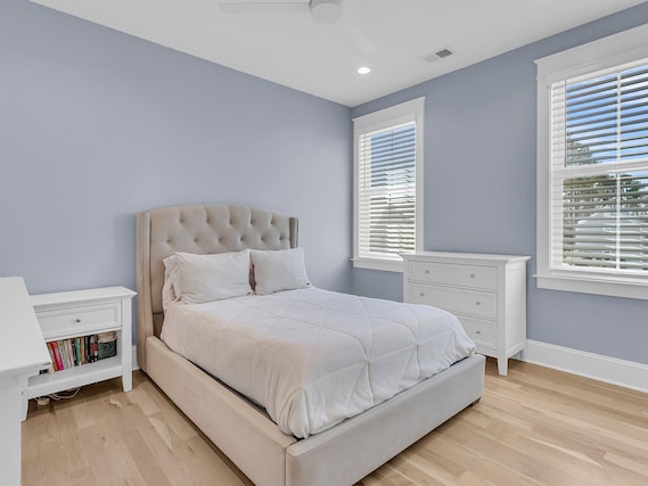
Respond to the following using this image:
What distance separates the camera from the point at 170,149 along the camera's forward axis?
3046mm

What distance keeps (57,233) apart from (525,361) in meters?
3.72

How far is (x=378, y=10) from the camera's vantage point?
2.53m

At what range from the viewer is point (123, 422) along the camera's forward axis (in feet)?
7.02

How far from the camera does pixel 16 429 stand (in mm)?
790

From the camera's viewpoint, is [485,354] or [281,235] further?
[281,235]

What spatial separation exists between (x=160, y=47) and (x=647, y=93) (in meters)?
3.59

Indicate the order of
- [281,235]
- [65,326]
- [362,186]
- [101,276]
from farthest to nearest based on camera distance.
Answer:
[362,186] → [281,235] → [101,276] → [65,326]

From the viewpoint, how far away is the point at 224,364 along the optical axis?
6.19 feet

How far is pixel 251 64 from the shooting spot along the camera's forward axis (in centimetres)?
333

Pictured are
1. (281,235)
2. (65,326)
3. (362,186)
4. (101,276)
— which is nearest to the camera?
(65,326)

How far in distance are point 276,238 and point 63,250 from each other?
1734 millimetres

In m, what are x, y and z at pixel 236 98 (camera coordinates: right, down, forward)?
(-0.82, -1.36, 3.45)

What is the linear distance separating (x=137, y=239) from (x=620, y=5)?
12.4ft

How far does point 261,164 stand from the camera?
12.0ft

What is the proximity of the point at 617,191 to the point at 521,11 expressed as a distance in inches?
56.4

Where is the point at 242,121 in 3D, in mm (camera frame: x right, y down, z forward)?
(-781, -1157, 3500)

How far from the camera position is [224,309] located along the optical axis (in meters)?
2.42

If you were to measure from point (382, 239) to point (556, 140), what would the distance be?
192 centimetres

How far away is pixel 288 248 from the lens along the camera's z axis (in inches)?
148

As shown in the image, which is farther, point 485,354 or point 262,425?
point 485,354

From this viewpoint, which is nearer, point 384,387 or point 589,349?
point 384,387

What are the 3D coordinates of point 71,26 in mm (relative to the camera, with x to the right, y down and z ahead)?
(-1773, -1516, 2557)
